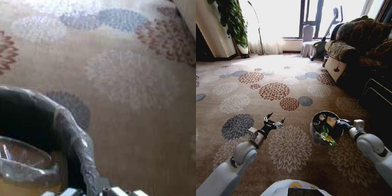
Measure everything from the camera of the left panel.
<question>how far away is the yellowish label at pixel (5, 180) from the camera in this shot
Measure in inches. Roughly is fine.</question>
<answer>Approx. 6 in</answer>
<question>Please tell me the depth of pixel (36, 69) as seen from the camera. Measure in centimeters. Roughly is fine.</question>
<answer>Approx. 116 cm</answer>
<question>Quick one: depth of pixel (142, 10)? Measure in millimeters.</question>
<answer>Approx. 1971 mm</answer>
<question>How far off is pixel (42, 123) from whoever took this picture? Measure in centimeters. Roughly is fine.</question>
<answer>Approx. 23 cm</answer>
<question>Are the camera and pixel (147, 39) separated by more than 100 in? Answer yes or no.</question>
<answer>No</answer>
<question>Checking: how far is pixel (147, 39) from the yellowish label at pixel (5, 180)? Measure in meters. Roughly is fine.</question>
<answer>Approx. 1.50 m</answer>
